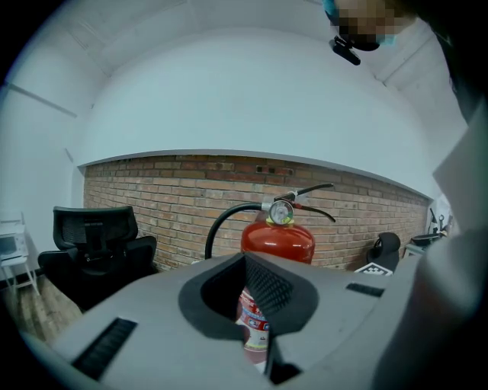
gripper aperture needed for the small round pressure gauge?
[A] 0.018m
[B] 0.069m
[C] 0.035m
C
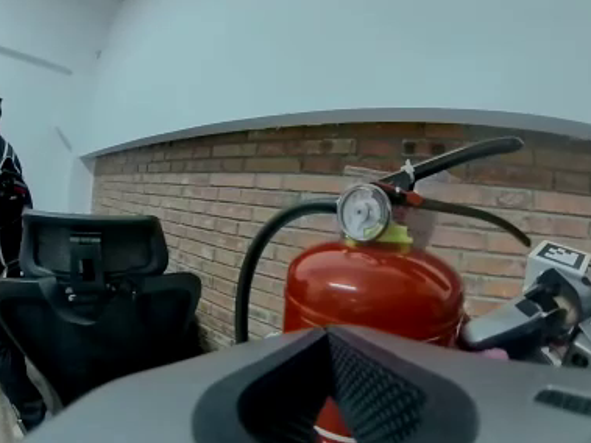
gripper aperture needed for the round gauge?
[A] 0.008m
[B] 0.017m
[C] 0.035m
C
